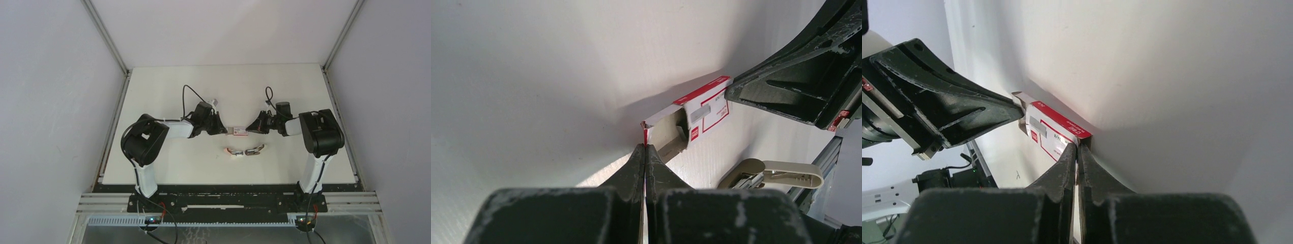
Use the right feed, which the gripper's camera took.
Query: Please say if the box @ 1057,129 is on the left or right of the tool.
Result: left
